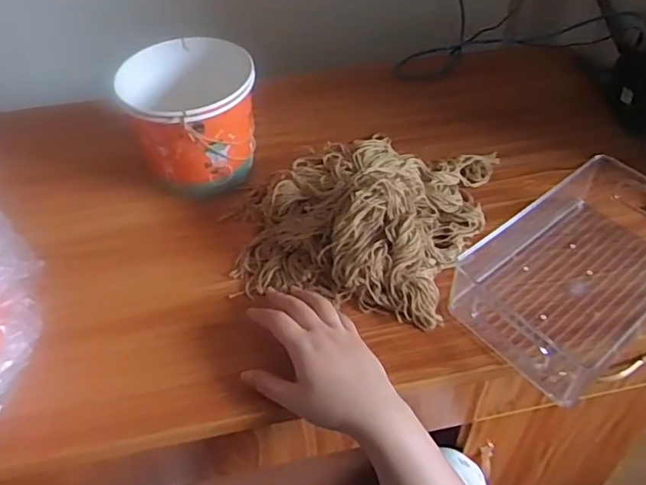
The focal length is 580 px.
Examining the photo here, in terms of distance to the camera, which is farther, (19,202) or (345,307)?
(19,202)

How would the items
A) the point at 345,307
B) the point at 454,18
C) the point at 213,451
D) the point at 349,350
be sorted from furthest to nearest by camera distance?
the point at 454,18 → the point at 213,451 → the point at 345,307 → the point at 349,350

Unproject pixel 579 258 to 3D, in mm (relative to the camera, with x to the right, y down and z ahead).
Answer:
(280, 16, 638)

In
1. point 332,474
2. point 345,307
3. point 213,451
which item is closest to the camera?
point 345,307

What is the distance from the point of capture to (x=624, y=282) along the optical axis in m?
0.610

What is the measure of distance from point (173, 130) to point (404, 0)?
1.993ft

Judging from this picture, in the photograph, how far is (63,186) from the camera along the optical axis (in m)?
0.720

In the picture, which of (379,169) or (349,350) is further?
(379,169)

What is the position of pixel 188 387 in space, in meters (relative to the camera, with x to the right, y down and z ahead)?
(-0.127, 0.137, 0.570)

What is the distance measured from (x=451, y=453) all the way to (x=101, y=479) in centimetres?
42.2

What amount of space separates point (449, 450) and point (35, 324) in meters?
0.524

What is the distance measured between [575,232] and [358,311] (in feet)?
0.896

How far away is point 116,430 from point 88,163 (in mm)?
333

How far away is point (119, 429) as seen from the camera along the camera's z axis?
552 millimetres

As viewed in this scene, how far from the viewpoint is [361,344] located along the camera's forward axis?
561mm

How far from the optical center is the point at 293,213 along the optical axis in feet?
2.098

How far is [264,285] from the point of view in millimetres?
625

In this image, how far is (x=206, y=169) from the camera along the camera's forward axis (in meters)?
0.695

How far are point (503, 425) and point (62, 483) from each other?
24.86 inches

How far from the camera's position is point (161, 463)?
675 mm

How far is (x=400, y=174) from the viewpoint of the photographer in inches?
25.61

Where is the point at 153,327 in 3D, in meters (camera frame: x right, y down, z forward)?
(-0.178, 0.088, 0.627)
